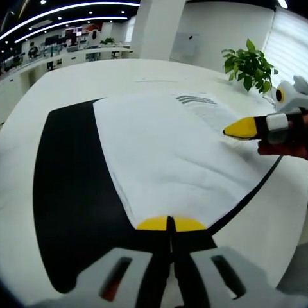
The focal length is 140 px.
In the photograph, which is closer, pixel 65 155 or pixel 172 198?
pixel 172 198

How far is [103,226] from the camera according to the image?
109 mm

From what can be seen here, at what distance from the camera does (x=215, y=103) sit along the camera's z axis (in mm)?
335

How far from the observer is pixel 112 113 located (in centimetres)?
23.5

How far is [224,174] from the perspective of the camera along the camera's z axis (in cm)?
16.0

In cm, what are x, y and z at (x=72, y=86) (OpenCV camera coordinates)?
(-27.1, -21.5, 33.9)

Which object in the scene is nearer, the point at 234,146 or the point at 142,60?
the point at 234,146

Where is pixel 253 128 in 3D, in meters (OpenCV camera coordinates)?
(0.134, -0.035, 0.147)

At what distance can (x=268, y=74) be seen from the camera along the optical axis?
0.519m

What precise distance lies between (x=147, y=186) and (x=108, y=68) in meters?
0.603

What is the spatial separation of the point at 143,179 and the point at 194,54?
338.9 centimetres

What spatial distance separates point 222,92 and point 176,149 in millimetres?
484

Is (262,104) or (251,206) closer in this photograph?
(251,206)

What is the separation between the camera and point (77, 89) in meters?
0.315

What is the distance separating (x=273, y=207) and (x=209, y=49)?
315.6 cm

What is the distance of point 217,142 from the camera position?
20.8cm

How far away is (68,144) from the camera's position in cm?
17.4
